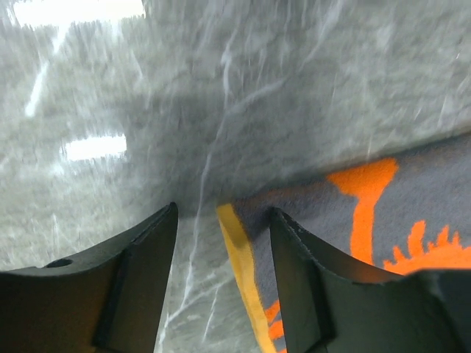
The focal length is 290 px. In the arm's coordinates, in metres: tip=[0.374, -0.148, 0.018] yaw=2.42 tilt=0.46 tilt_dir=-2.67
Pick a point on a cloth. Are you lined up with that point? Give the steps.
Cloth: at (394, 211)
Where the gripper would land: (221, 205)
Error right in the picture ≈ 0.101 m
Error up in the picture ≈ -0.009 m
Picture right, in the arm's axes = (cos(yaw), sin(yaw)) = (cos(2.42), sin(2.42)) = (-0.751, 0.661)
Picture up, in the arm's axes = (-sin(yaw), cos(yaw)) = (-0.661, -0.751)
Move = error right · picture right + error up · picture up = 0.101 · (-0.751, 0.661) + (-0.009) · (-0.661, -0.751) = (-0.070, 0.074) m
New position = tip + move = (0.374, -0.148) + (-0.070, 0.074) = (0.304, -0.074) m
Length of the move = √((-0.070)² + 0.074²) = 0.102 m
Lined up (within 0.02 m)? 0.102 ≥ 0.02, so no
